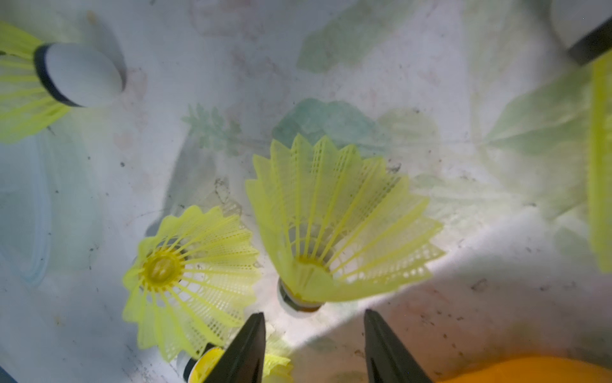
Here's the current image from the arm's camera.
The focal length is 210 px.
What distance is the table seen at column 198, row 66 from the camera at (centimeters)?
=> Roughly 10.8 cm from the viewpoint.
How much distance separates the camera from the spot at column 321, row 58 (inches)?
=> Close to 3.6 in.
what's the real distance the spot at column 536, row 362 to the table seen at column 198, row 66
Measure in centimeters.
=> approx 20.3 cm
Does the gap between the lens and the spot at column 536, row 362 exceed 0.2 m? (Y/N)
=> N
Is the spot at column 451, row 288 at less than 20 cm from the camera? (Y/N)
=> Y
